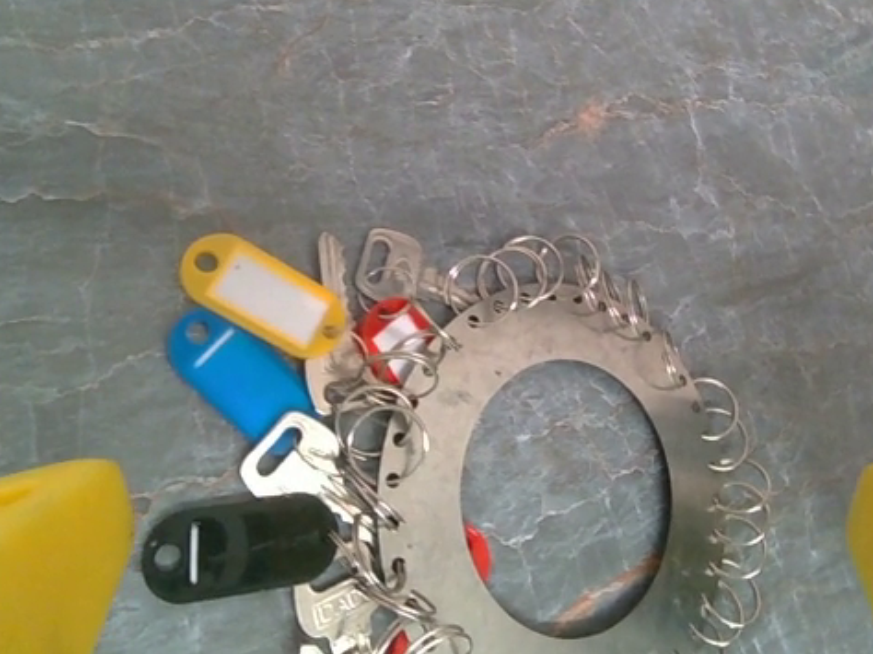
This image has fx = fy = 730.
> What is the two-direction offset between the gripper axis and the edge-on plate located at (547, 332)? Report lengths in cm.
2.0 cm to the right, 6.8 cm down
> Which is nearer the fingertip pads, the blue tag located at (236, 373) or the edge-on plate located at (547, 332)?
the blue tag
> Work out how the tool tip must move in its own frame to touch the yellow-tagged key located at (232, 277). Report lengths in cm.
7.1 cm to the left, 2.7 cm down, 10.4 cm forward
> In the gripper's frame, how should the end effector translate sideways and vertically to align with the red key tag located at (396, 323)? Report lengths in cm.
2.8 cm to the left, 5.1 cm down
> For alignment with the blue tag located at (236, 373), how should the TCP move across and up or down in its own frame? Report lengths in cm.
6.8 cm to the left, 4.7 cm down
